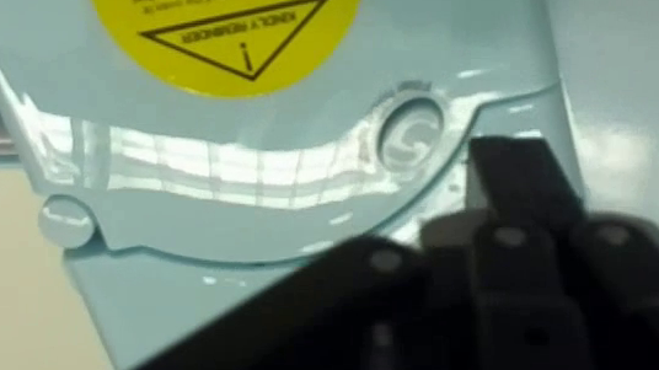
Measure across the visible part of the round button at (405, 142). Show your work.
True size ≈ 2.0 cm
Edge pixels: (385, 167), (436, 105)
Size in the image = √((436 − 385)² + (167 − 105)²) = 80 px
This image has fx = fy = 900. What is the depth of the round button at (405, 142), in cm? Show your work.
Distance from the camera = focal length × true size / size in the image = 900 × 2.0 / 80 = 22.5 cm
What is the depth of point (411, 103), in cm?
21.5
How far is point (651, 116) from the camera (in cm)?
21.8
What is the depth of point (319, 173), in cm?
22.4
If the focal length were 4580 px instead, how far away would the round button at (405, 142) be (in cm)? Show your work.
Distance from the camera = focal length × true size / size in the image = 4580 × 2.0 / 80 = 114.5 cm
